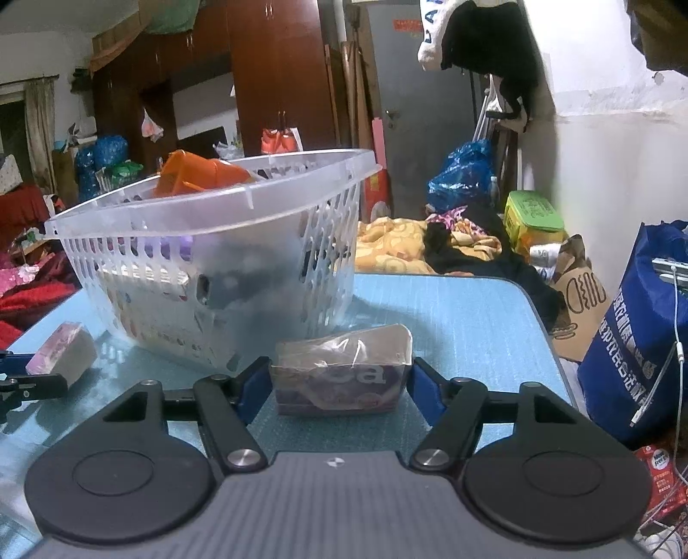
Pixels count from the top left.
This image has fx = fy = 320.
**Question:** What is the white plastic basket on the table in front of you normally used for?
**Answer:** It is normally used for holding and storing loose items.

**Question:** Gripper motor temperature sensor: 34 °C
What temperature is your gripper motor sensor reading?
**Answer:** My gripper motor sensor is reading 34 °C.

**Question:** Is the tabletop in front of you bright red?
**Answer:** No, the tabletop is light blue.

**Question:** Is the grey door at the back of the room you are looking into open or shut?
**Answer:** It is shut.

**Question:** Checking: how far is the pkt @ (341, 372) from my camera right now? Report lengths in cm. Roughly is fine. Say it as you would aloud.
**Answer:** thirteen centimetres

